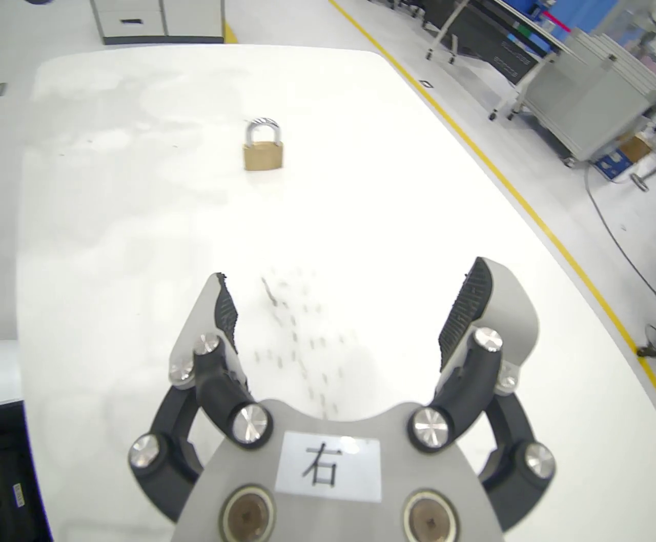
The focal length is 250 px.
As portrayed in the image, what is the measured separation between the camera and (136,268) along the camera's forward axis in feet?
0.67

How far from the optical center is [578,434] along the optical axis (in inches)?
8.74

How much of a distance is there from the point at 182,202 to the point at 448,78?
3.23 m

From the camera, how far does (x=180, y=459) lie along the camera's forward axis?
61mm

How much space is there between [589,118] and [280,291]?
3384mm

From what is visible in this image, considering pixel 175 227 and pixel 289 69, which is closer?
pixel 175 227

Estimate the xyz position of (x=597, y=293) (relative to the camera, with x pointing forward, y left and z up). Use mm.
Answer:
(1499, -1736, -258)

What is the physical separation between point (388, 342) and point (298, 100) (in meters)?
0.36

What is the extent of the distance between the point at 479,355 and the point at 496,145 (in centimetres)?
262.7

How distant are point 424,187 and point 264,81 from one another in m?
0.29

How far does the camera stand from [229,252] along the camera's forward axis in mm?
231

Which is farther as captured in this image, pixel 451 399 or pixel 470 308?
pixel 470 308

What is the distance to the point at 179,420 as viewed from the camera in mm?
69

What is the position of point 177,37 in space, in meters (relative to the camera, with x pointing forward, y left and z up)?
(1.304, 0.885, 1.237)

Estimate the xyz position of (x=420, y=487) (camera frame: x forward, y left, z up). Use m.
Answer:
(0.046, -0.018, -0.047)

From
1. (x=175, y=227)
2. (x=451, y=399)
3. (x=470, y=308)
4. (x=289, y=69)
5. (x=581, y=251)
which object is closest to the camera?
(x=451, y=399)

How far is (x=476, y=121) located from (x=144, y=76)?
2644 millimetres

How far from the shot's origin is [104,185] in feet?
0.77

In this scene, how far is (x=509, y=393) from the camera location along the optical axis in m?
0.07

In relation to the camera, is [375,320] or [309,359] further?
[375,320]

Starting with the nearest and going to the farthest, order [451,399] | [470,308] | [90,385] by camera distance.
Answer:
[451,399]
[470,308]
[90,385]

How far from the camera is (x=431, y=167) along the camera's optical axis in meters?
0.37

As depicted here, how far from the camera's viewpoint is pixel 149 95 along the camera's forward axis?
1.008 ft
